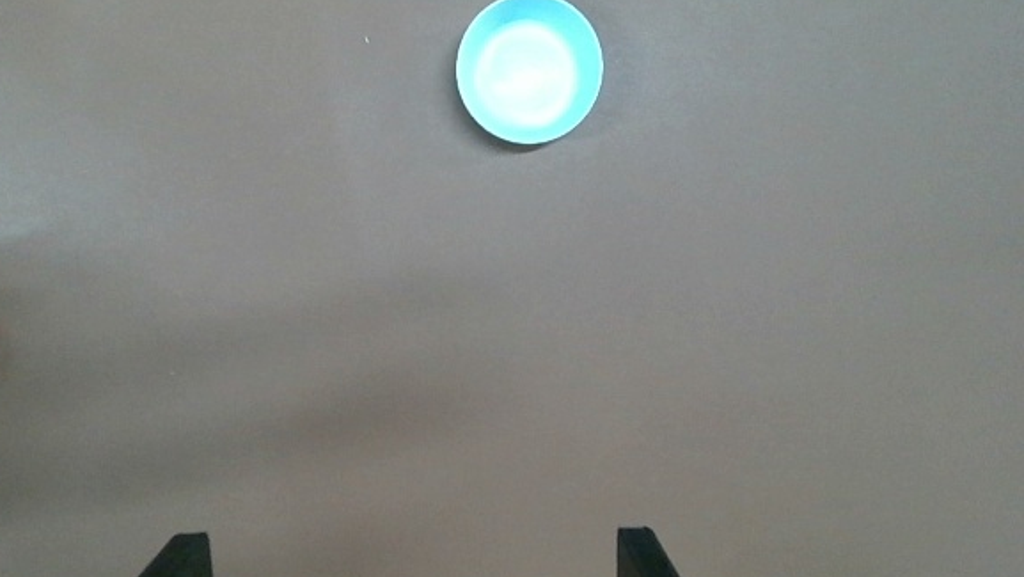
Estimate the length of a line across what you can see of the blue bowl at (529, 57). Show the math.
Actual size ≈ 12.2 cm
Edge pixels: (456, 69), (602, 69)
Apparent size = 602 - 456 = 146 px
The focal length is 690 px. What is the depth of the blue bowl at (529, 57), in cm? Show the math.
Distance from the camera = focal length × actual size / apparent size = 690 × 12.2 / 146 = 57.7 cm
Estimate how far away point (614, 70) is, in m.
0.597
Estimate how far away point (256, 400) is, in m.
0.650
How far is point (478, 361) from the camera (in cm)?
64.0
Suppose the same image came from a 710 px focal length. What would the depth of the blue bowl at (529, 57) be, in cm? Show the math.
Distance from the camera = focal length × actual size / apparent size = 710 × 12.2 / 146 = 59.3 cm
